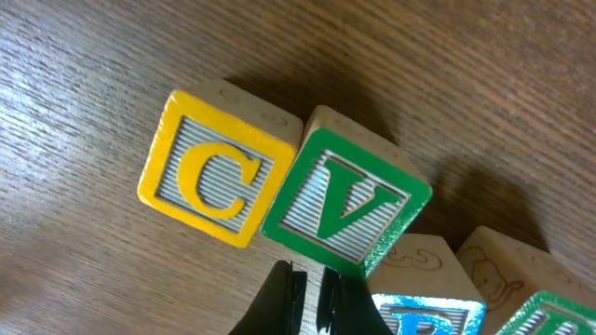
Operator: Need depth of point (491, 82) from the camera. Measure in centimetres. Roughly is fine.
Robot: 9 cm
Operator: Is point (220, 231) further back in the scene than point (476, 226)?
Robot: No
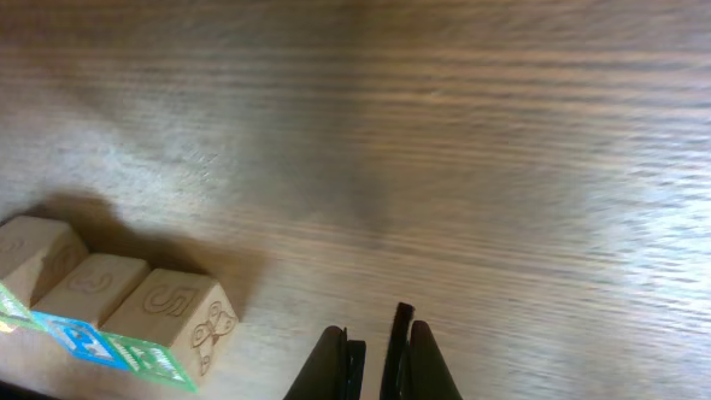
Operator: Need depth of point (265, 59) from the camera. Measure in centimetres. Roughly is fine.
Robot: 9 cm
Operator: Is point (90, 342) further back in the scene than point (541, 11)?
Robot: Yes
